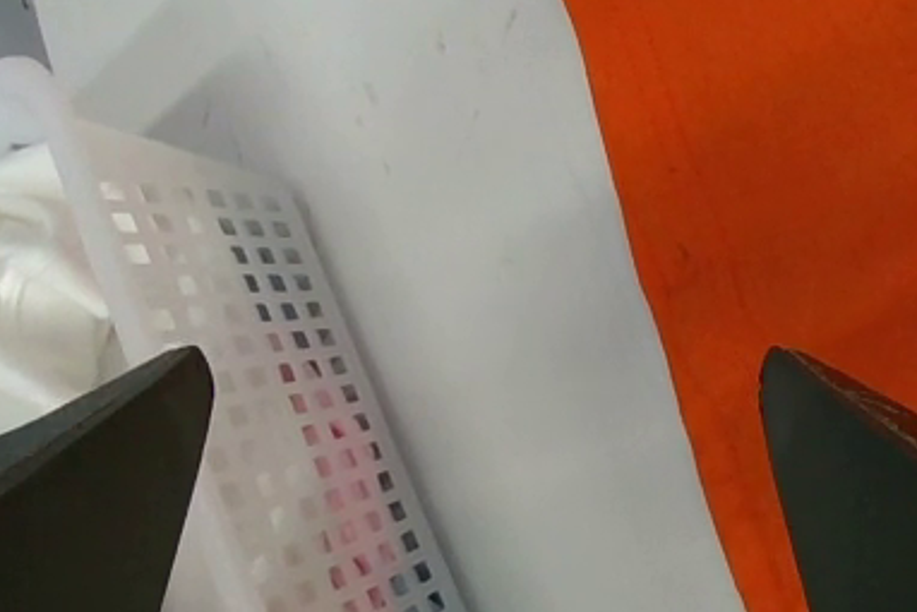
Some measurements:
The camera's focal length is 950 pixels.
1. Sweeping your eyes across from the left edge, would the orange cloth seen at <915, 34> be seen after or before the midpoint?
after
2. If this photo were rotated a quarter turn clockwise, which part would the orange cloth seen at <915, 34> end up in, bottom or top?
bottom
